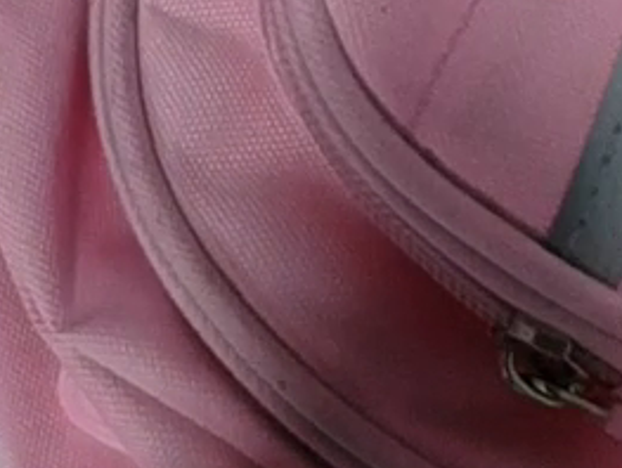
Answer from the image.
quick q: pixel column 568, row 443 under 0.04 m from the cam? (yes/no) no
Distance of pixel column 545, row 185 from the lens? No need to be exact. approx. 0.09 m
